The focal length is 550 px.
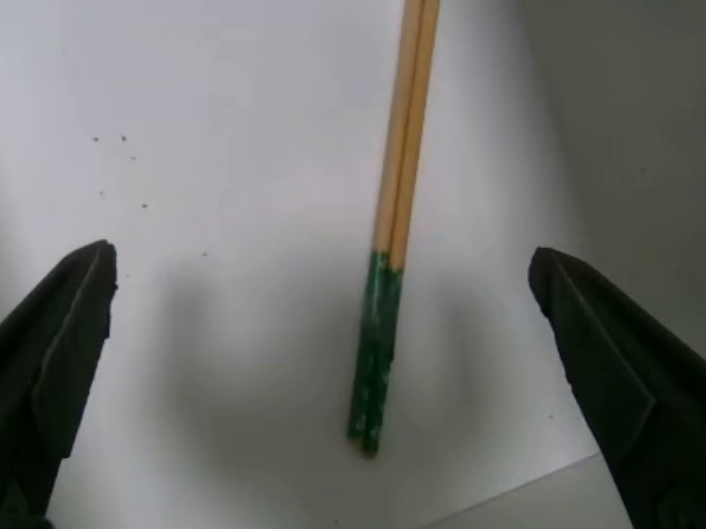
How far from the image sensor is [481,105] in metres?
0.215

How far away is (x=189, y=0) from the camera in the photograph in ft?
0.663

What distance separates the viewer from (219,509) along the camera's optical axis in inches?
8.18

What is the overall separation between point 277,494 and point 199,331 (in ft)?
0.235

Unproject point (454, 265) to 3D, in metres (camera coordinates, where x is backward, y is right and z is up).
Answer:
(-0.222, 0.039, 0.000)

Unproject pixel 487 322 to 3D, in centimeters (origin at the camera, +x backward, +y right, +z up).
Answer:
(-22.5, 5.3, -2.3)

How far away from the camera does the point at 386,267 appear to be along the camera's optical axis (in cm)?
21.2

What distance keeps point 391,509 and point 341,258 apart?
4.04 inches

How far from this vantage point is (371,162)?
215 millimetres

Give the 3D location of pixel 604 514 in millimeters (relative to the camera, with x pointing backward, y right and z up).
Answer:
(-216, 94, -95)

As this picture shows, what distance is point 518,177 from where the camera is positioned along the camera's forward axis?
0.224 meters

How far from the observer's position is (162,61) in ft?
0.662

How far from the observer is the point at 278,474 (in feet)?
0.696

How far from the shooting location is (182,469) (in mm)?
206

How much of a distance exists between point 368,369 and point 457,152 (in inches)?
3.59

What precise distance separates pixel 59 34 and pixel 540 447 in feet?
0.816

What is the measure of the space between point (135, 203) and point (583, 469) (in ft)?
0.680

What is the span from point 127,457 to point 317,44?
175 millimetres
